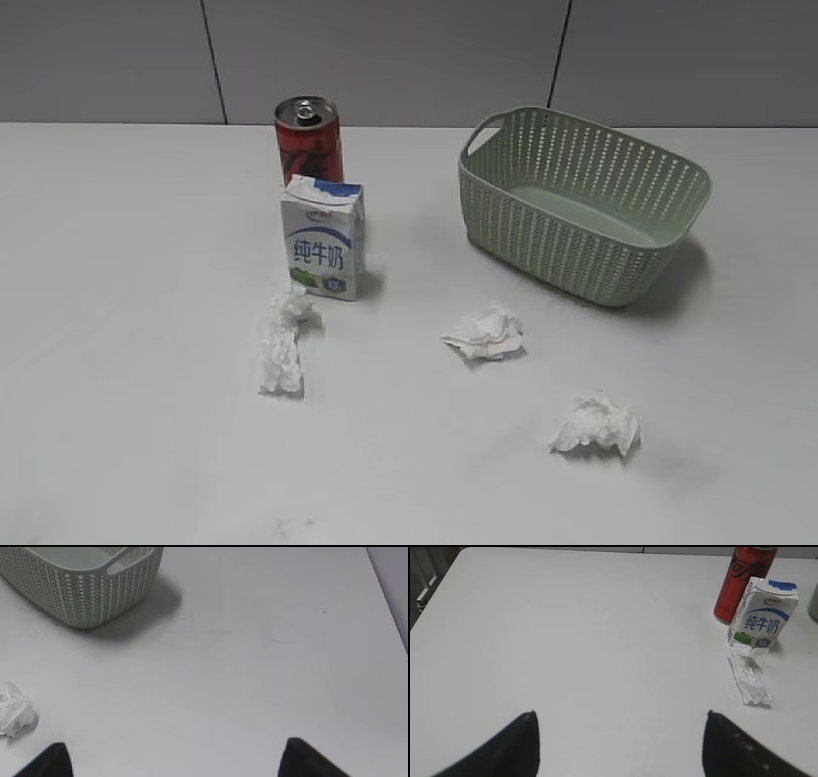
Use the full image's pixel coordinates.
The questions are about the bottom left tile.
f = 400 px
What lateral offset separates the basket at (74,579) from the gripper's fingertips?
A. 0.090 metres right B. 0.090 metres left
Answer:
B
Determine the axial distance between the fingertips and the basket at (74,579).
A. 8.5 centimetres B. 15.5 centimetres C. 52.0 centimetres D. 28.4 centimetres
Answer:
D
